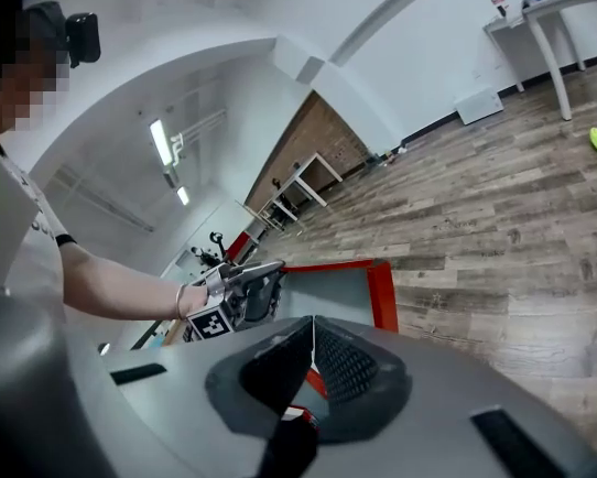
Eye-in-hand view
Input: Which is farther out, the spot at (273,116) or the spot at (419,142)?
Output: spot at (273,116)
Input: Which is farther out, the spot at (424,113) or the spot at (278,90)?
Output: spot at (278,90)
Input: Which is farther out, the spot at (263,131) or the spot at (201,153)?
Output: spot at (201,153)
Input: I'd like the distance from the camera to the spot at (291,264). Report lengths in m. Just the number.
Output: 2.21
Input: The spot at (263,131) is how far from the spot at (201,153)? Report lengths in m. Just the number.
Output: 2.25
